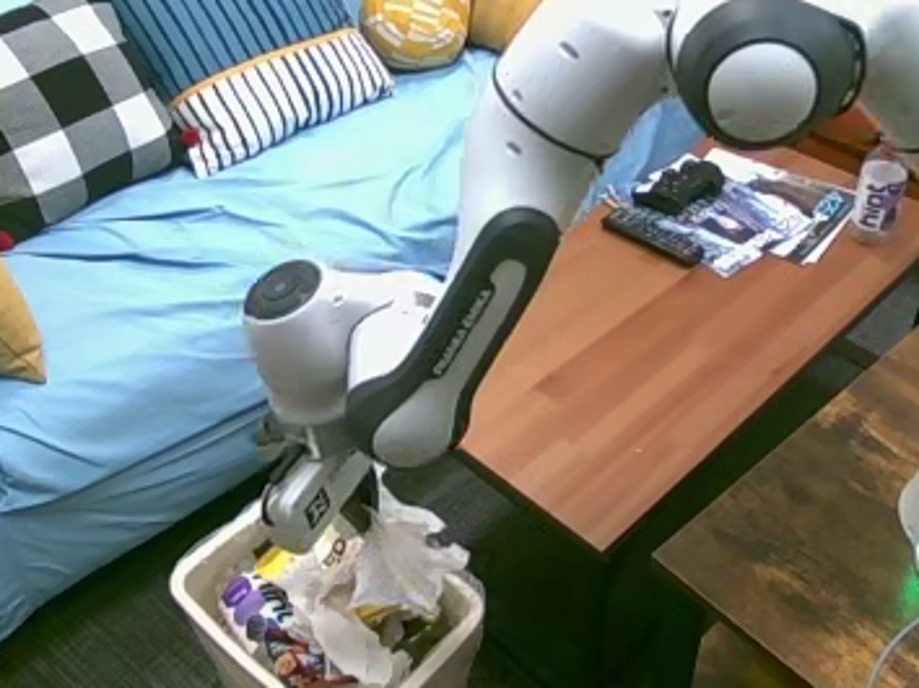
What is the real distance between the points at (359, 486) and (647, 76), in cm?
52.1
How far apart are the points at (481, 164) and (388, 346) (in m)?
0.17
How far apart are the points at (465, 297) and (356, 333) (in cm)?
15.0
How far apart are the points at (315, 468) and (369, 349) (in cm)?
16.0
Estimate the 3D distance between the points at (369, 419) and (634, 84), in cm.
33.0
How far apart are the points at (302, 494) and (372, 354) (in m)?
0.17
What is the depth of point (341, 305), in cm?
85.7
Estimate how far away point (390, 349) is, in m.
0.83
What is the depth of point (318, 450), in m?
0.93
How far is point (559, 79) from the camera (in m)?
0.74
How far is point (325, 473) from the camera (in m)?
0.95
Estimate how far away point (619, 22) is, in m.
0.72
